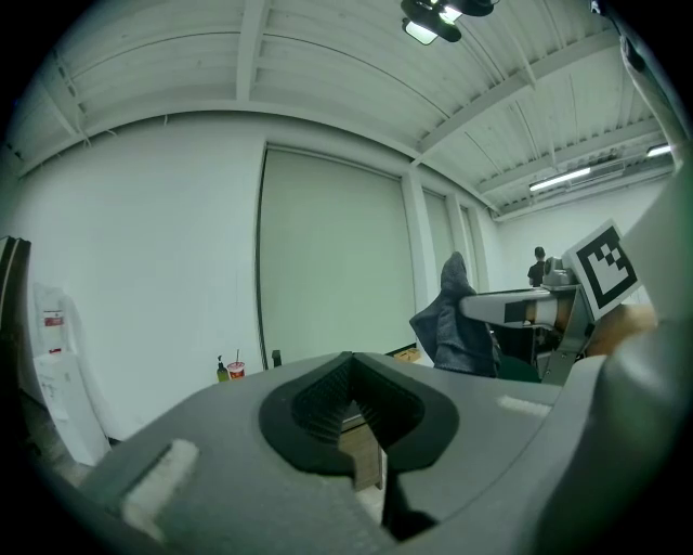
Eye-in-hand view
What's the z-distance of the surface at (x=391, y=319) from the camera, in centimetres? Estimated at 146.1 cm.
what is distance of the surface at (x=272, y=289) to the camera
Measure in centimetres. Approximately 104.7 cm.
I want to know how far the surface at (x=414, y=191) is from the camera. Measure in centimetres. I'd say 160.6 cm.
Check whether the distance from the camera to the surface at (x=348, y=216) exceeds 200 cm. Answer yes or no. no
